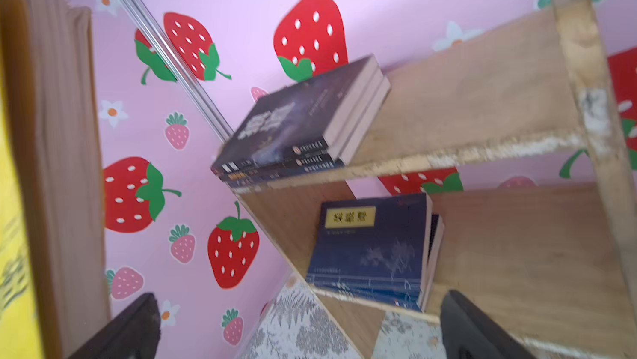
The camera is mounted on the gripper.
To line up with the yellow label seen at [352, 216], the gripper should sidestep right.
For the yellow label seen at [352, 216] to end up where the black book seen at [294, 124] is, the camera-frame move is 3.6 inches left, 5.1 inches up and 6.0 inches back.
